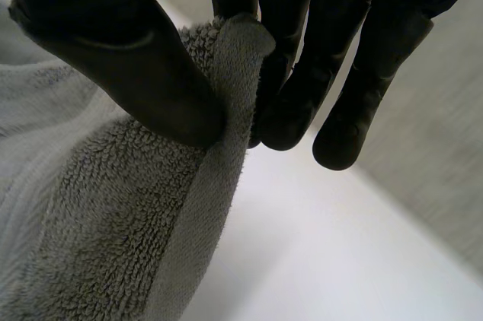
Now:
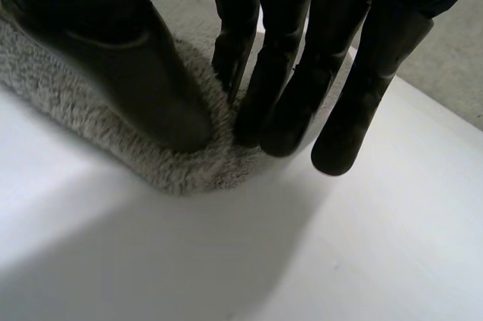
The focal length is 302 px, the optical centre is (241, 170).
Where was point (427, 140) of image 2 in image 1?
[350, 230]
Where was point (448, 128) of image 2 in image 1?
[373, 217]
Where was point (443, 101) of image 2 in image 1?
[378, 188]
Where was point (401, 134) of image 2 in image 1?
[326, 223]
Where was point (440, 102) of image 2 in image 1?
[375, 188]
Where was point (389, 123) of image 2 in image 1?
[318, 212]
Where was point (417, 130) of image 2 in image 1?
[342, 219]
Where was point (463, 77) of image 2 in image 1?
[393, 170]
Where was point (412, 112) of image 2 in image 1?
[343, 200]
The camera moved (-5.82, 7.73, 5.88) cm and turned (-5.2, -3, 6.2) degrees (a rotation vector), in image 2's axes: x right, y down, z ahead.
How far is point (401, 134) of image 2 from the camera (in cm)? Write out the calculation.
Match in image 1: (326, 223)
Lens distortion: small
Without the rotation = (326, 223) rotated by (5.2, 3, -6.2) degrees = (346, 185)
Shift in x = 346 - 401 = -55 px
Pixels from centre = 346 - 241 = 105 px
Depth = (focal length × move right - pixels from centre × move ahead) / shift = (302 × (-5.82) - 105 × 5.88) / (-55) = (-1757.64 - 617.4) / (-55) = -2375.04 / (-55) = 43.2 cm
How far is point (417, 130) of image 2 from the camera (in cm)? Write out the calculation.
Match in image 1: (342, 219)
Lens distortion: small
Without the rotation = (342, 219) rotated by (5.2, 3, -6.2) degrees = (362, 180)
Shift in x = 362 - 417 = -55 px
Pixels from centre = 362 - 241 = 121 px
Depth = (focal length × move right - pixels from centre × move ahead) / shift = (302 × (-5.82) - 121 × 5.88) / (-55) = (-1757.64 - 711.48) / (-55) = -2469.12 / (-55) = 44.9 cm
